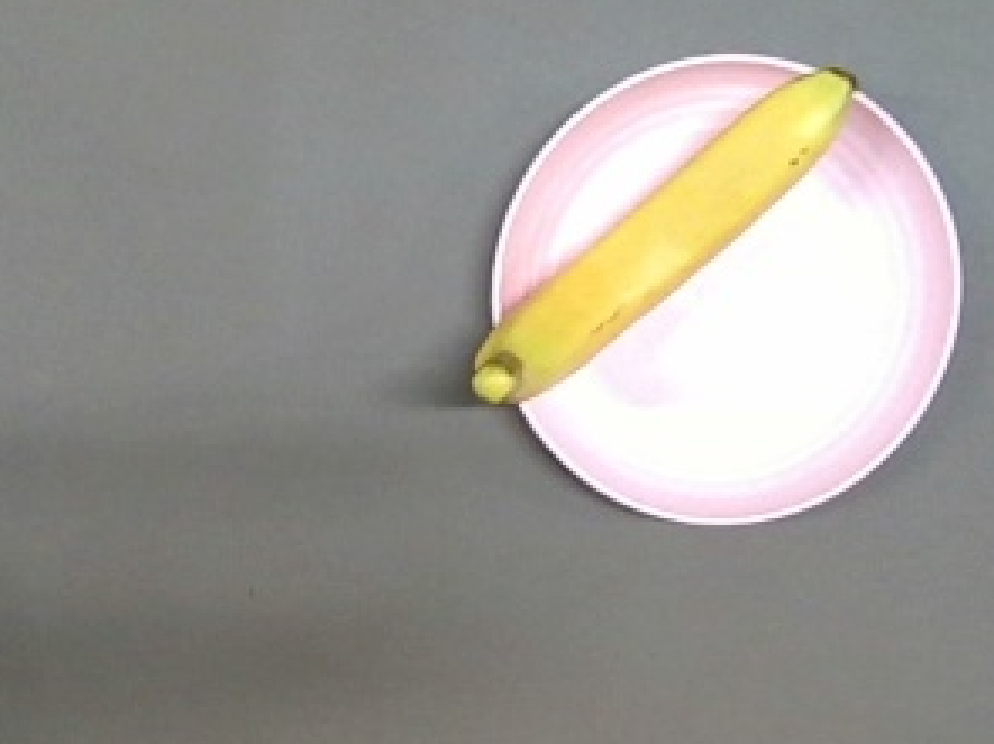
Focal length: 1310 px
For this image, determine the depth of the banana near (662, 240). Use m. I'd estimate 0.525 m.
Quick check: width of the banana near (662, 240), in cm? About 3.7 cm across.
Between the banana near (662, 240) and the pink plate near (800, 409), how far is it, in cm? About 10.5 cm.
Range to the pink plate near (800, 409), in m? About 0.573 m.
